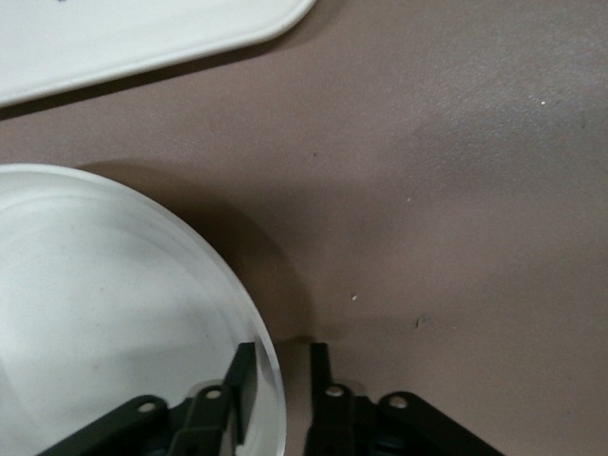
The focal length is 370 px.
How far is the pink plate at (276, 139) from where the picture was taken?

not visible

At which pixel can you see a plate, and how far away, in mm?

(96, 313), 177mm

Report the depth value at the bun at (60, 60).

no bun in view

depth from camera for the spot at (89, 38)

approx. 147mm

